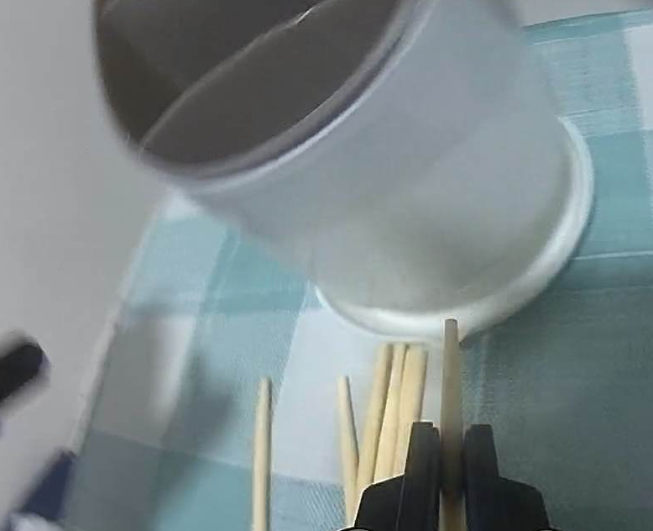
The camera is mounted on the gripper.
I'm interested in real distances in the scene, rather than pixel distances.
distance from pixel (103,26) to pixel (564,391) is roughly 188 millimeters
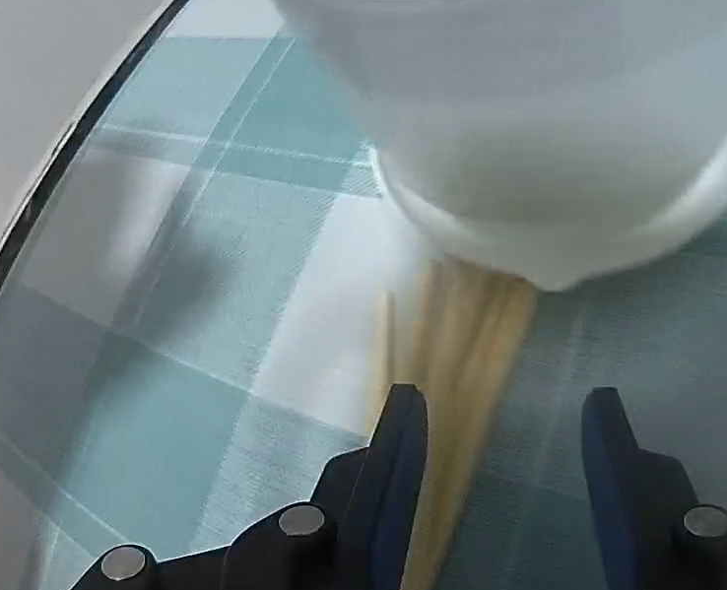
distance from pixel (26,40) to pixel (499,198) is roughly 990 millimeters
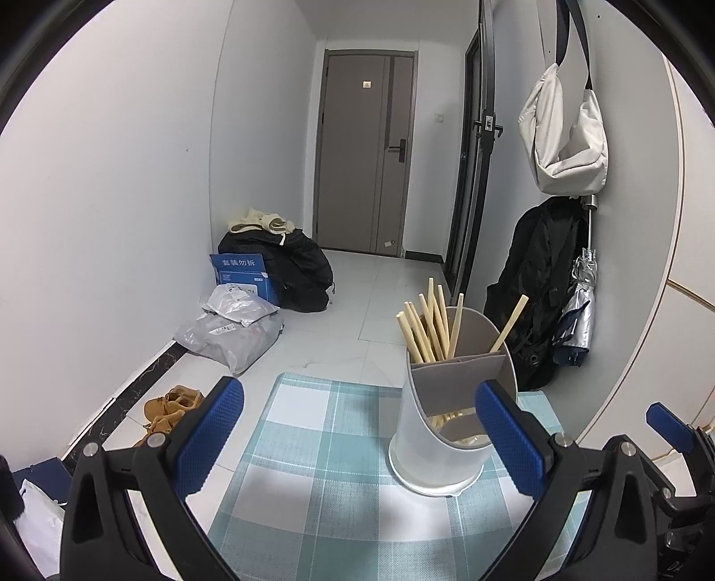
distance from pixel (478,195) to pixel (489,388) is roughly 947 millimeters
